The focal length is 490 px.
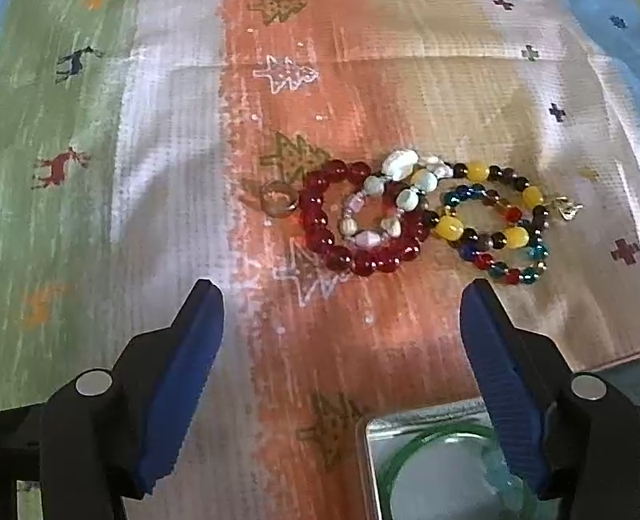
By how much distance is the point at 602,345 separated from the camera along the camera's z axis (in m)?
0.239

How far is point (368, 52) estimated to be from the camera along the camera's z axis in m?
0.313

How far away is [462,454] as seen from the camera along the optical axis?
213 mm

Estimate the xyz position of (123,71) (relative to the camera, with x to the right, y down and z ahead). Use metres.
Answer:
(-0.129, -0.116, 0.282)

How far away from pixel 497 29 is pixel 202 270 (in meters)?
0.285

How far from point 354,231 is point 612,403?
192mm

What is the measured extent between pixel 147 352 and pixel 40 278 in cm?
16.8

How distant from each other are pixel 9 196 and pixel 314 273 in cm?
17.7

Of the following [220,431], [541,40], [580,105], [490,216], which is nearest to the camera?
[220,431]

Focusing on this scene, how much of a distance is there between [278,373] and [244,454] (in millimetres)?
41

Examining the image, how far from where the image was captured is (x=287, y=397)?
0.720ft

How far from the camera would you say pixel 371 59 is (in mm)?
311

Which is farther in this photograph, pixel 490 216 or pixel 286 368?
pixel 490 216

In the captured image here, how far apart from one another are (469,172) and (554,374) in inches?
8.51

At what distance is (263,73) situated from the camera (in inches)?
11.73

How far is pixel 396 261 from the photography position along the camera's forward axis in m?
0.252

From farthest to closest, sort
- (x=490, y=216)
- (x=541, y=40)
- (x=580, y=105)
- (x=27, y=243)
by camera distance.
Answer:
(x=541, y=40) > (x=580, y=105) > (x=490, y=216) > (x=27, y=243)

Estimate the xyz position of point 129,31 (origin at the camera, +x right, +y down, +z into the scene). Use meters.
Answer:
(-0.136, -0.154, 0.298)

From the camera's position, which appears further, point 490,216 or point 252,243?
point 490,216

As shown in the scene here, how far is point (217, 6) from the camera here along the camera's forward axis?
319 mm

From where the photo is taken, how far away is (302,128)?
0.930ft

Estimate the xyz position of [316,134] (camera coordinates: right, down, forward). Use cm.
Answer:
(-0.2, -7.3, 28.3)
